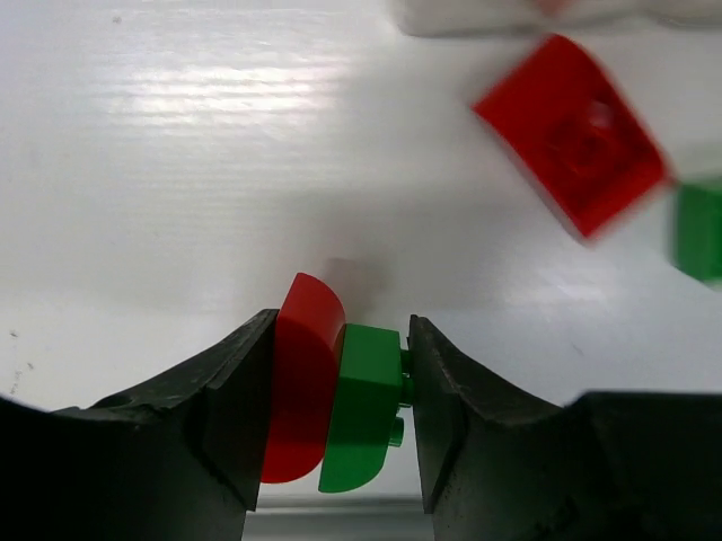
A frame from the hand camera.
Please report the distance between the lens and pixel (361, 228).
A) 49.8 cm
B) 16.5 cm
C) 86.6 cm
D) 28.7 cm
B) 16.5 cm
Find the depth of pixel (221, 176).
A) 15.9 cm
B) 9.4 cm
A) 15.9 cm
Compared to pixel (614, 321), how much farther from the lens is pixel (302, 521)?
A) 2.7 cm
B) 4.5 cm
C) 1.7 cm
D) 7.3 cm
B) 4.5 cm
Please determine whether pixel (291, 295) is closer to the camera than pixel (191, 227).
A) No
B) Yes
B) Yes
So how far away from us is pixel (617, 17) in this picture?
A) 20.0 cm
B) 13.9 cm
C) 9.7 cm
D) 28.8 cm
B) 13.9 cm
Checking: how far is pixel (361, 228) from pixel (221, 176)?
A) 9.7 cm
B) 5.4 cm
B) 5.4 cm
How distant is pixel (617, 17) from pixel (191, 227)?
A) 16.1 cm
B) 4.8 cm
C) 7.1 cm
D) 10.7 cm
A) 16.1 cm
